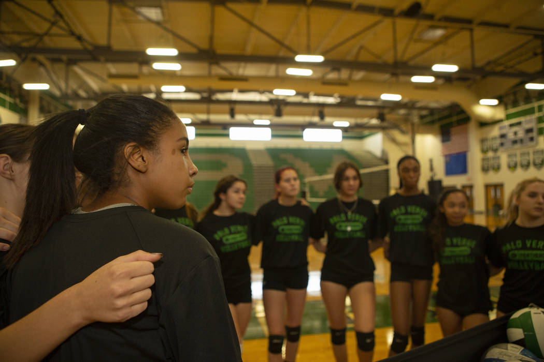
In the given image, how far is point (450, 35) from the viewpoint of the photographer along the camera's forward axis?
11.5 meters

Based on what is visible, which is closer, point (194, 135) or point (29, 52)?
point (29, 52)

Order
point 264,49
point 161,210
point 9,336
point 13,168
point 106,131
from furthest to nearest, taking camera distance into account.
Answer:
point 264,49 → point 161,210 → point 13,168 → point 106,131 → point 9,336

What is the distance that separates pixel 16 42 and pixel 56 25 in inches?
98.3

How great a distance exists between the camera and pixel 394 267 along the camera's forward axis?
357 centimetres

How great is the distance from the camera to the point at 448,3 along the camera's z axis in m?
9.51

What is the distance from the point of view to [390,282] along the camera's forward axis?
11.8 ft

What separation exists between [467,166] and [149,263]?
20165mm

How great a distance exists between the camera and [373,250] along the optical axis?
378 centimetres

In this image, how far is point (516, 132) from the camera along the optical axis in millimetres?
14781

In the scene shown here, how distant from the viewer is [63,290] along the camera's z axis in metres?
0.89

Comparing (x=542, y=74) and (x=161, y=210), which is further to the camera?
(x=542, y=74)

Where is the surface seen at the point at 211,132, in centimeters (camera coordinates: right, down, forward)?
(-413, -329, 2319)

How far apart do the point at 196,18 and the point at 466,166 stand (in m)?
15.3

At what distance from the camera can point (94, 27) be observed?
35.0 feet

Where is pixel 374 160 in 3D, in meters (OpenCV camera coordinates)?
(6.96, -1.42, 23.11)

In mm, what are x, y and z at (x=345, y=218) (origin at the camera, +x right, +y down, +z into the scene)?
(780, 397, 3605)

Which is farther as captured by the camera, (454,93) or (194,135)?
(194,135)

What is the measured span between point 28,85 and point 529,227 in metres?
12.4

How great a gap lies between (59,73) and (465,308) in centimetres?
1555

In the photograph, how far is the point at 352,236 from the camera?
3.53 m

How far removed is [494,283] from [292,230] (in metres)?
5.23

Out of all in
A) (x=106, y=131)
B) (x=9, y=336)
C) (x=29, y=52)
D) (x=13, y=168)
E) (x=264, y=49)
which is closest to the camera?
(x=9, y=336)
